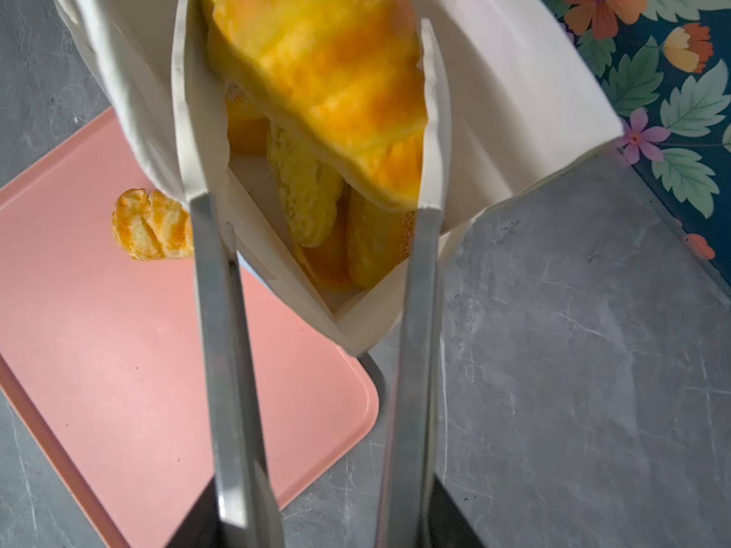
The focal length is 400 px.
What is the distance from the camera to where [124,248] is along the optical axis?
0.322 metres

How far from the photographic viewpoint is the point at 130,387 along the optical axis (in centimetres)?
35.2

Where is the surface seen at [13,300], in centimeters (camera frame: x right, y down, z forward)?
(-33.3, 2.3, 34.0)

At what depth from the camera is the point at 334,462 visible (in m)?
0.378

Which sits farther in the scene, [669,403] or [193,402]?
[669,403]

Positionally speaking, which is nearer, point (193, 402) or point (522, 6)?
point (522, 6)

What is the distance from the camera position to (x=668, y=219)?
45.9 cm

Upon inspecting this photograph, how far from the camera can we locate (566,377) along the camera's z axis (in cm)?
42.0

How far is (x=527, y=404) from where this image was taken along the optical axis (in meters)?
0.412

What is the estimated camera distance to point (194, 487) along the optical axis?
35.5 cm

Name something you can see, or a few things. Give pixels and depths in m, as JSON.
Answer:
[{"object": "ridged croissant", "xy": [317, 57], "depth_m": 0.112}]

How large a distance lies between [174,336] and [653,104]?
498 mm

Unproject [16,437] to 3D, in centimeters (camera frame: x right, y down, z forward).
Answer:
(-32.4, 14.3, 33.6)

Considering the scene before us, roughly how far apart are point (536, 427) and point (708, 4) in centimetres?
35.7

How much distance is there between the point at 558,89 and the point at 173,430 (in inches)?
14.92

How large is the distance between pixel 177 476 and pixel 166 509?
2.9 cm

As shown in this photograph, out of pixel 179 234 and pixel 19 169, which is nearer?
pixel 179 234

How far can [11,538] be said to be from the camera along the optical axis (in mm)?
331
